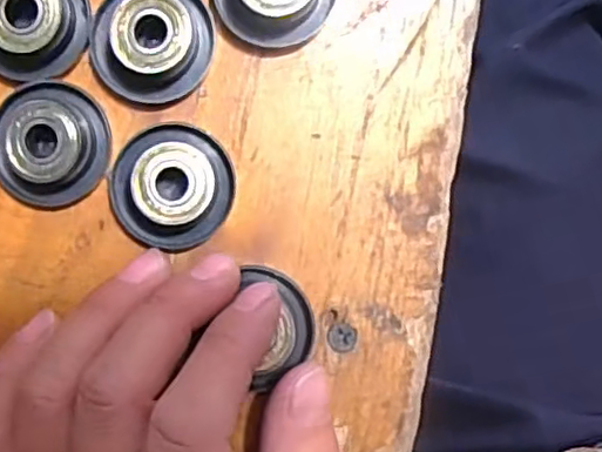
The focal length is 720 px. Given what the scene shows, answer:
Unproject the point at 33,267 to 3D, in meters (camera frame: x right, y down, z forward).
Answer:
(-0.074, 0.012, 0.190)

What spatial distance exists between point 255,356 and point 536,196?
267 mm

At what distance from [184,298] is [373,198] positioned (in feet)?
0.198

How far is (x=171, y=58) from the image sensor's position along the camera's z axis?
0.180m

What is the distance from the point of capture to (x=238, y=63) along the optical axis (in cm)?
19.7

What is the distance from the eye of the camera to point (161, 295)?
17.6 cm

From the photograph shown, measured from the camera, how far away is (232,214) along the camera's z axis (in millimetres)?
198

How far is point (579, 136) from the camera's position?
0.416 meters

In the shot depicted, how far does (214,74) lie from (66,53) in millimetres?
41

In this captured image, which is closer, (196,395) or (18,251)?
(196,395)

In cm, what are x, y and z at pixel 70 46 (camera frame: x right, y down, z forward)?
(-6.2, -4.9, 18.7)

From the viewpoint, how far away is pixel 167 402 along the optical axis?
161 mm

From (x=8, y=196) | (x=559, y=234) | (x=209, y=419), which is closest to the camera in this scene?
(x=209, y=419)

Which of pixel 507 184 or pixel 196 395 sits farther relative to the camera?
pixel 507 184

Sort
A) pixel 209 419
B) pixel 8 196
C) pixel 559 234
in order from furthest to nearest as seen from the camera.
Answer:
1. pixel 559 234
2. pixel 8 196
3. pixel 209 419

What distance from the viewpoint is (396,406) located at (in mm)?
206

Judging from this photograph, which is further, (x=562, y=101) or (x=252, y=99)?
(x=562, y=101)

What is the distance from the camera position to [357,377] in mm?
204

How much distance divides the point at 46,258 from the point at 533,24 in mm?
337

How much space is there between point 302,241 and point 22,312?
0.079 metres

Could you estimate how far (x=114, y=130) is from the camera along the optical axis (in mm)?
193

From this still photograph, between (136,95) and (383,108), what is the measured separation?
2.63 inches

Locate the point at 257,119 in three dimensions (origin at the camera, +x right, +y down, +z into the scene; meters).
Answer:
(-0.012, -0.029, 0.198)
